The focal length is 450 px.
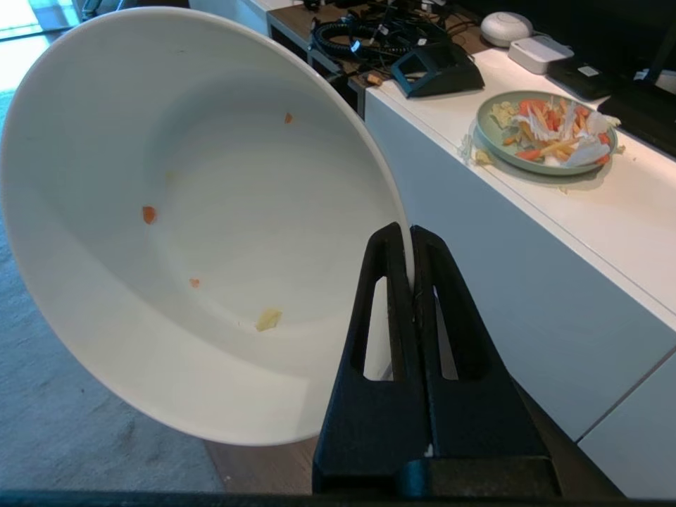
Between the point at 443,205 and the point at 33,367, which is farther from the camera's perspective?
the point at 33,367

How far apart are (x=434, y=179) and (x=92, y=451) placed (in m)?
0.72

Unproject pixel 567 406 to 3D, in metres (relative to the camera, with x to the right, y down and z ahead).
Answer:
(0.338, 0.227, 0.643)

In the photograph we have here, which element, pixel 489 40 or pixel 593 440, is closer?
pixel 593 440

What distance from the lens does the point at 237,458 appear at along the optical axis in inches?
30.36

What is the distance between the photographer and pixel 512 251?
60.8cm

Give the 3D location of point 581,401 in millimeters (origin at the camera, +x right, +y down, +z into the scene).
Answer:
(342, 208, 610)

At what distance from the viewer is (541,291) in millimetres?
592

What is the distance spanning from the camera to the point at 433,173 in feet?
2.29

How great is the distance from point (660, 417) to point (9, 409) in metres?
1.01

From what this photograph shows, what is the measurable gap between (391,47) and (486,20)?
225 mm

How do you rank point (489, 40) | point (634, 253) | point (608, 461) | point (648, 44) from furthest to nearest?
point (489, 40)
point (648, 44)
point (608, 461)
point (634, 253)

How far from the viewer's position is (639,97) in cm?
70.0

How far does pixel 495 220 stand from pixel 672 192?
0.24 m

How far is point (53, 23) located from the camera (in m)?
1.93

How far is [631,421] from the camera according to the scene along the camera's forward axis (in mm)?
543

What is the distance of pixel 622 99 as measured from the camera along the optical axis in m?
0.70
